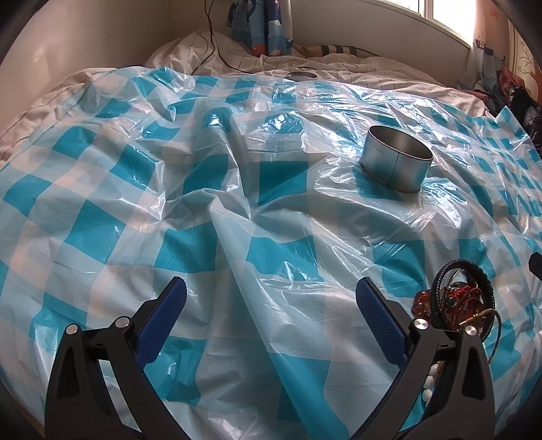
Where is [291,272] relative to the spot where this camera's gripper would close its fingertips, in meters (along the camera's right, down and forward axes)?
(0.015, 0.000, 0.004)

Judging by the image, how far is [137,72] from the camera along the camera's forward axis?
0.297 m

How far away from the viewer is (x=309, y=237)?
0.175m

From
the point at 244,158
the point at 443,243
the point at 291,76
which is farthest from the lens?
the point at 291,76

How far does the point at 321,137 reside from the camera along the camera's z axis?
0.893 ft

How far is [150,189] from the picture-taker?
0.232 meters

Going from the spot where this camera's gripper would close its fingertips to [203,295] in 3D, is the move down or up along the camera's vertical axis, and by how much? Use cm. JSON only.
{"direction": "down", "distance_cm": 2.3}

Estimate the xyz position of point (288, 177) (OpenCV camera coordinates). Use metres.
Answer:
(0.022, -0.048, 0.230)

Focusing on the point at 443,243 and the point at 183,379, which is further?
the point at 443,243

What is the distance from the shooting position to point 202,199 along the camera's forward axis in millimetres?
203

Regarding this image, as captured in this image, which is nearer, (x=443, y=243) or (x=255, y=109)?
(x=443, y=243)

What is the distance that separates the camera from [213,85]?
0.481m

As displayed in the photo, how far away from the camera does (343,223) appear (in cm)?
18.5

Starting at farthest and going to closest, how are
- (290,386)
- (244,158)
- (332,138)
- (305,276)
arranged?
(332,138) > (244,158) > (305,276) > (290,386)

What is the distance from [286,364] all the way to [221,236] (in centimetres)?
10.1

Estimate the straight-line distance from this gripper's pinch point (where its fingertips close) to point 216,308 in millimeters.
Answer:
46

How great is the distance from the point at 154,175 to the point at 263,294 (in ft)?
0.718

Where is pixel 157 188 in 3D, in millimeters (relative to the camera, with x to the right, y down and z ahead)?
(-143, -41, 237)

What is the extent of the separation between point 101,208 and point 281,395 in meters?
0.234

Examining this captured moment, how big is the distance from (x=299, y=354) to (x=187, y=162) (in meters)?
0.249

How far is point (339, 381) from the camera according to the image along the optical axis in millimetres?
83

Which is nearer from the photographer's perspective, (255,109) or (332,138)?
(332,138)

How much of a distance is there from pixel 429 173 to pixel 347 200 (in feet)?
0.596

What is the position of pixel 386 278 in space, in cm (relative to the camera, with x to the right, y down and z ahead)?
(9.4, 4.6, 14.5)

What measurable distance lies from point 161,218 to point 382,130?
0.319 metres

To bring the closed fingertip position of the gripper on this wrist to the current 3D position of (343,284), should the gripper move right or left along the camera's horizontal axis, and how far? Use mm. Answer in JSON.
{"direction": "right", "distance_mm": 52}

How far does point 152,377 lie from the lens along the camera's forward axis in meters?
0.095
